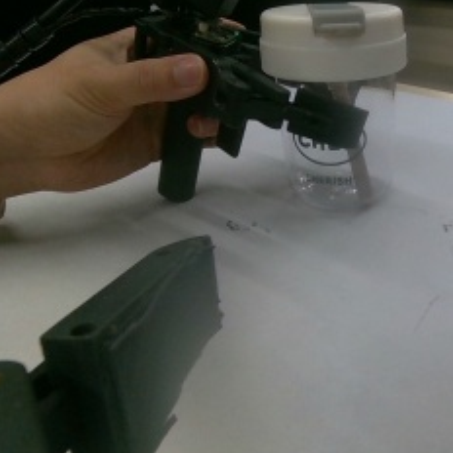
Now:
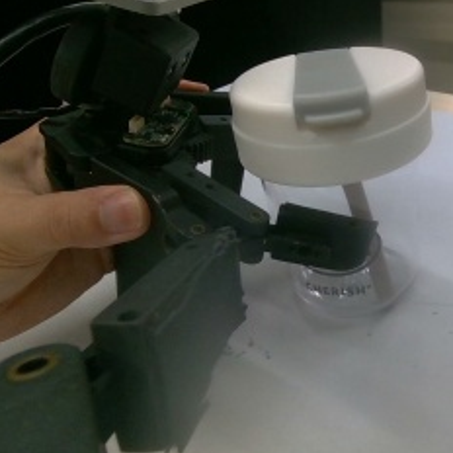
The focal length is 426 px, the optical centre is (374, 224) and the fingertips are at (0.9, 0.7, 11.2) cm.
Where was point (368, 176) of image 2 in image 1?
[360, 79]
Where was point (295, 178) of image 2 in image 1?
[308, 74]
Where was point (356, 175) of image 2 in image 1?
[353, 74]
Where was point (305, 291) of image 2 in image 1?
[302, 190]
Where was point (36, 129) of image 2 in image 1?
[125, 30]
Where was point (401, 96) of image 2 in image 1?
[387, 22]
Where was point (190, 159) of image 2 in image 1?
[236, 60]
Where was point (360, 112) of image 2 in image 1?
[358, 24]
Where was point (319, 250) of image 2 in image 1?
[324, 121]
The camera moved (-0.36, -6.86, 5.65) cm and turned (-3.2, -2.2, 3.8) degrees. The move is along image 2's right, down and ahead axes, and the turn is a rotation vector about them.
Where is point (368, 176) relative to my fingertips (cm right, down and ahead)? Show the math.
Match in image 1: (360, 79)
Lens distortion: small
With the camera's turn undone = (360, 79) rotated by (3.2, 2.2, -3.8) degrees = (366, 53)
Disparity in y = 53 - 176 = -123 px
Pixels from centre = 53 - 224 = -171 px
Depth = (focal length * move down - pixels from centre * move ahead) / disparity = (426 * (-6.86) - (-171) * 5.65) / (-123) = (-2922.36 - (-966.15)) / (-123) = -1956.21 / (-123) = 15.9 cm
Right of the camera = (x - centre x) * depth / focal length = (368 - 374) * 15.9 / 426 = -0.2 cm
Down from the camera = (y - centre y) * depth / focal length = (176 - 224) * 15.9 / 426 = -1.8 cm
From the fingertips = (right, down, depth) - fingertips = (-0.2, -1.8, 15.9) - (0.9, 0.7, 11.2) = (-1.1, -2.5, 4.7) cm
If I closed now, would that point be between the fingertips? no
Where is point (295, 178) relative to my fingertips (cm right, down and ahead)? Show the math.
Match in image 1: (308, 74)
Lens distortion: small
With the camera's turn undone = (308, 74) rotated by (3.2, 2.2, -3.8) degrees = (313, 52)
Disparity in y = 52 - 178 = -126 px
Pixels from centre = 52 - 224 = -172 px
Depth = (focal length * move down - pixels from centre * move ahead) / disparity = (426 * (-6.86) - (-172) * 5.65) / (-126) = (-2922.36 - (-971.8)) / (-126) = -1950.56 / (-126) = 15.5 cm
Right of the camera = (x - centre x) * depth / focal length = (295 - 374) * 15.5 / 426 = -2.9 cm
Down from the camera = (y - centre y) * depth / focal length = (178 - 224) * 15.5 / 426 = -1.7 cm
From the fingertips = (right, down, depth) - fingertips = (-2.9, -1.7, 15.5) - (0.9, 0.7, 11.2) = (-3.8, -2.4, 4.3) cm
If I closed now, would that point be between the fingertips? no
